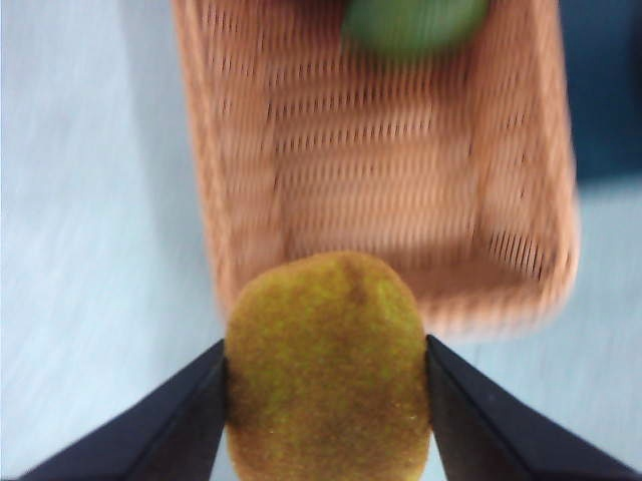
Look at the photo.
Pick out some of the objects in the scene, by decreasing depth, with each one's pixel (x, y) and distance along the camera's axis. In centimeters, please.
orange plastic basket: [455, 171]; 29.2 cm
green vegetable: [397, 29]; 24.4 cm

